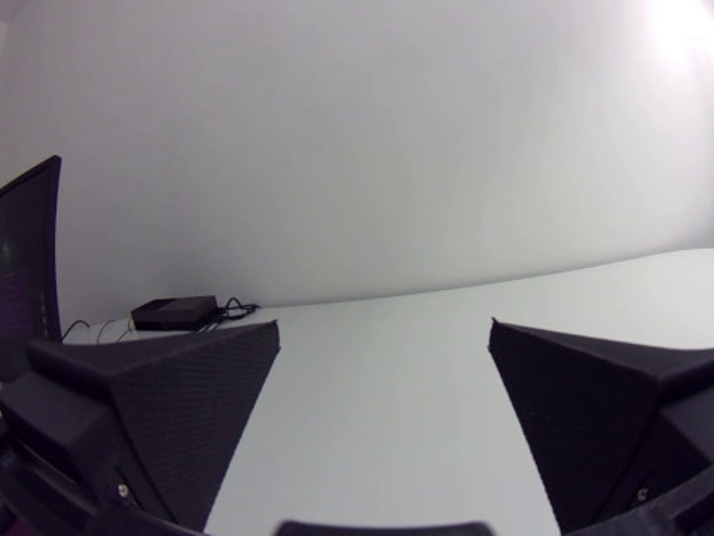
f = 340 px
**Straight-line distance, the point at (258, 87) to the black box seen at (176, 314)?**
59.2 cm.

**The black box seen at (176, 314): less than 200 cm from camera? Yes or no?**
Yes.

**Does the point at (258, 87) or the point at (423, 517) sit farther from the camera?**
The point at (258, 87).

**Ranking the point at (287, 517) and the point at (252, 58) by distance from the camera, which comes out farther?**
The point at (252, 58).

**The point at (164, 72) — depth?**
73.0 cm.

